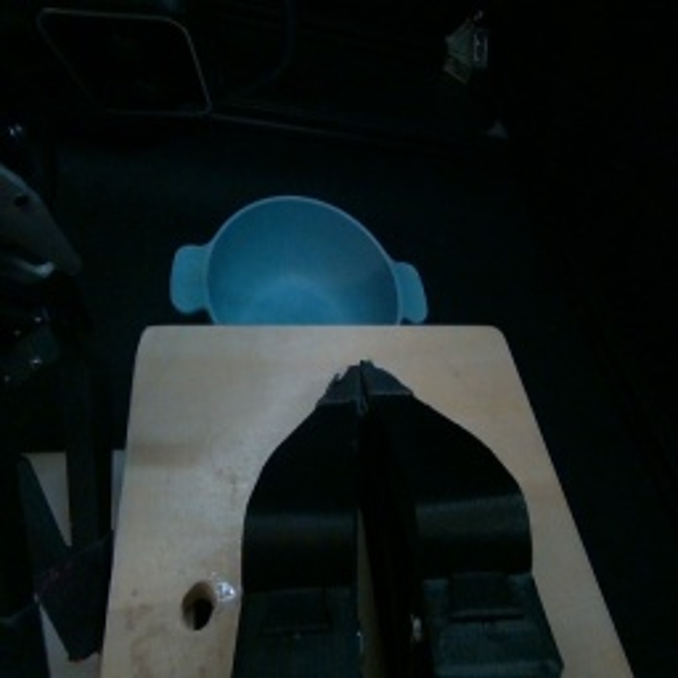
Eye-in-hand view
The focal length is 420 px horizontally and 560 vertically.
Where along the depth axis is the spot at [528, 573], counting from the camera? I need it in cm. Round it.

7 centimeters.

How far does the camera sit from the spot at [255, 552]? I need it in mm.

72 millimeters.

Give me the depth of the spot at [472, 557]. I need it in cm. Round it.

7 centimeters.

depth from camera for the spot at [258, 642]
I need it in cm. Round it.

7 centimeters.

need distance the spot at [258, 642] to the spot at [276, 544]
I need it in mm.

12 millimeters.

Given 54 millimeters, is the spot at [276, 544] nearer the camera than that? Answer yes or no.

No.

